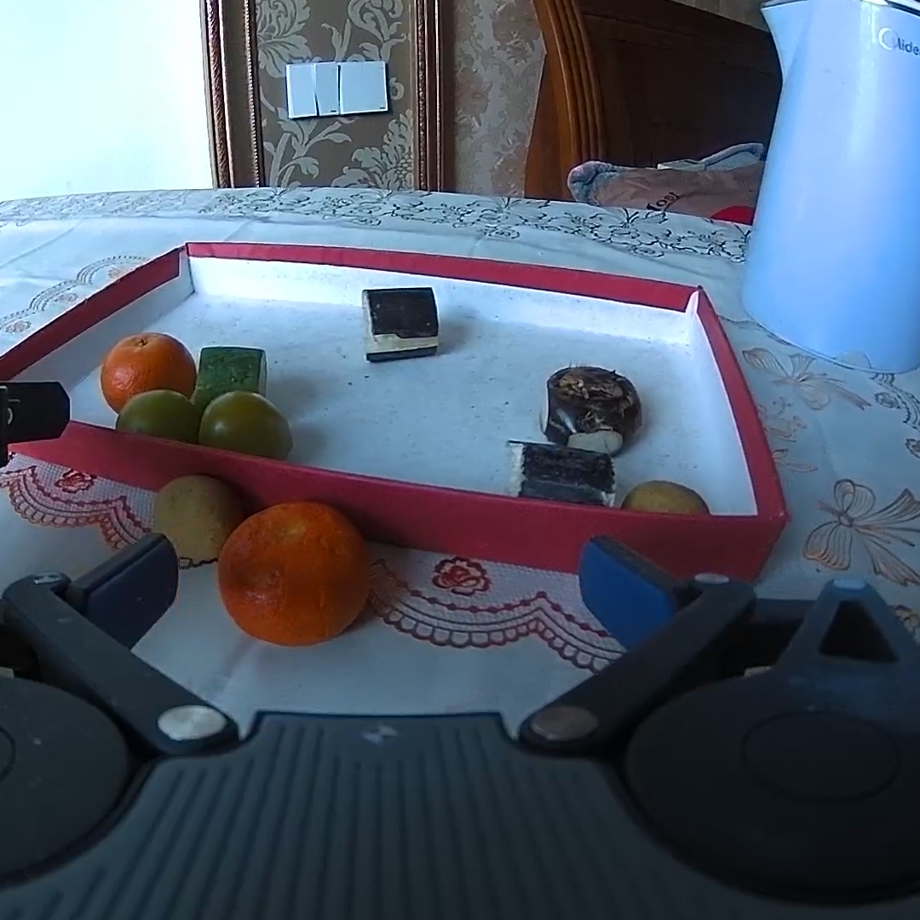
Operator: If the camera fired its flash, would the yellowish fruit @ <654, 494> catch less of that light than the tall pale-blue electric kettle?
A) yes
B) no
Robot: B) no
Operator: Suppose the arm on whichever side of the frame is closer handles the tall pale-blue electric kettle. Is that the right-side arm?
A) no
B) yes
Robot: B) yes
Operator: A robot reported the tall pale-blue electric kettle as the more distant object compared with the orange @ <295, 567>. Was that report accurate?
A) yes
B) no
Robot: A) yes
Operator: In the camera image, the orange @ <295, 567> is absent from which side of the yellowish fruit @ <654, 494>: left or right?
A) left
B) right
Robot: B) right
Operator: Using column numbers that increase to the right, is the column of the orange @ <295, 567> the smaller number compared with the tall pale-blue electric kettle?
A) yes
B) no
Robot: A) yes
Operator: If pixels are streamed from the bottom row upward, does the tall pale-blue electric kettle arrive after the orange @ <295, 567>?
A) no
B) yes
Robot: B) yes
